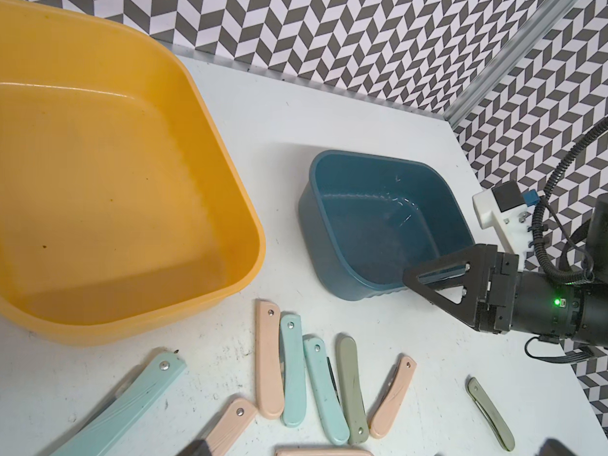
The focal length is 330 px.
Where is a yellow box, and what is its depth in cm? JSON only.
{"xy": [100, 208], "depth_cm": 27.3}
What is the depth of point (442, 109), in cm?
77.1
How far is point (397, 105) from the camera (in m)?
0.688
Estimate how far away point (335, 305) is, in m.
0.376
